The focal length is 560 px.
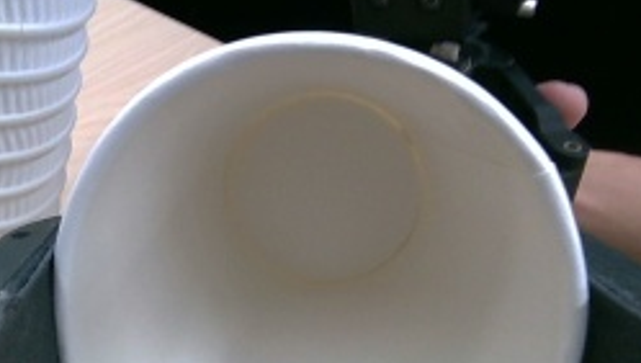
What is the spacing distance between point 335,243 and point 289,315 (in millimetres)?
19

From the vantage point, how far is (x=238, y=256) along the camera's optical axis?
122mm

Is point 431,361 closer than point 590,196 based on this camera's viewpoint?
Yes

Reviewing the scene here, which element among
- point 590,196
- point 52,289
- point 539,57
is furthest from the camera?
point 539,57

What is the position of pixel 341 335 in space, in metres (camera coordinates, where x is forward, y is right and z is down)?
(0.114, 0.004, 0.031)

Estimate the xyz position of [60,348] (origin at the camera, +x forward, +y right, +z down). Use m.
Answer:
(0.077, -0.038, 0.025)

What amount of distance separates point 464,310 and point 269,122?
0.159 ft

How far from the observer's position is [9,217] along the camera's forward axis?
0.610 ft

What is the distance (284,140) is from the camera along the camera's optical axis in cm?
11.1

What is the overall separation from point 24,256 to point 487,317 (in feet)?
0.234

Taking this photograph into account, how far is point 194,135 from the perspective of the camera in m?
0.091

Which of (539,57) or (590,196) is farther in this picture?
(539,57)

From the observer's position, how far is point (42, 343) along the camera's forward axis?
72mm

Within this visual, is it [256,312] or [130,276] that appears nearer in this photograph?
[130,276]

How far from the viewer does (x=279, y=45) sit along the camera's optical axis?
7.2 cm

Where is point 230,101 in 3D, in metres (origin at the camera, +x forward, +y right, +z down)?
(0.090, -0.015, -0.013)

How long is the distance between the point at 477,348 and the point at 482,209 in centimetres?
2.2

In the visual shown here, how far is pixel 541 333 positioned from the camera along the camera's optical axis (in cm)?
8.2

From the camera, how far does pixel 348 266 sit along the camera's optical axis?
0.422 ft

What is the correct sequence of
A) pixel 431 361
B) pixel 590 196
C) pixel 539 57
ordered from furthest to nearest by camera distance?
1. pixel 539 57
2. pixel 590 196
3. pixel 431 361

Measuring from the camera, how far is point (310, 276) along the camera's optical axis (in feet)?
0.427

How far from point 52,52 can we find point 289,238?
0.099 m

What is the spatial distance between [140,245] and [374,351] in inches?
1.90
